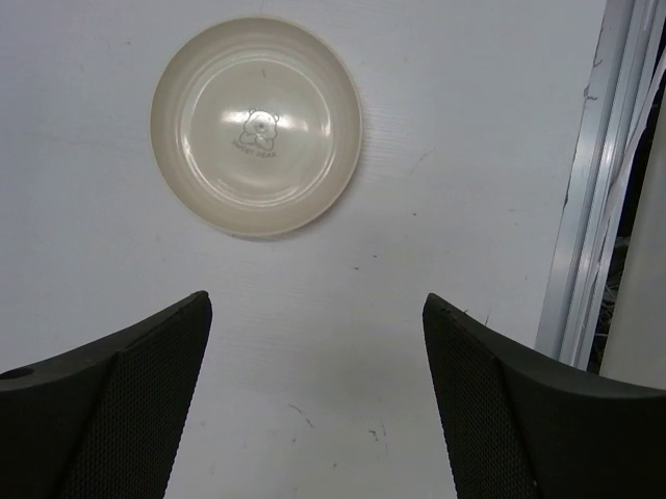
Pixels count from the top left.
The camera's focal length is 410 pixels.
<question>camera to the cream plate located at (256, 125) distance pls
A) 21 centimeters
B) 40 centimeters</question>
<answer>B)</answer>
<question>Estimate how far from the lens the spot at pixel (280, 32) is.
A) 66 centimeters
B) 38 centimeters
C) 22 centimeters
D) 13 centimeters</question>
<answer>B)</answer>
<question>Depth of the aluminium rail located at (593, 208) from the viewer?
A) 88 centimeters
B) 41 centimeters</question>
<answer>B)</answer>
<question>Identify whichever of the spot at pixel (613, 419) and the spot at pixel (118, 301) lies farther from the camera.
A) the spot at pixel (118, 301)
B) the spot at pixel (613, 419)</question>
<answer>A)</answer>
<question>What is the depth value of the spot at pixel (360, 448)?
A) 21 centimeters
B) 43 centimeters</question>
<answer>B)</answer>
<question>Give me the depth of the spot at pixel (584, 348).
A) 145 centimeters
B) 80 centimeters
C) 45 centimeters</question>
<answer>C)</answer>
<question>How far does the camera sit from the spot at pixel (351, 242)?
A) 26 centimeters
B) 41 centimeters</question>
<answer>B)</answer>
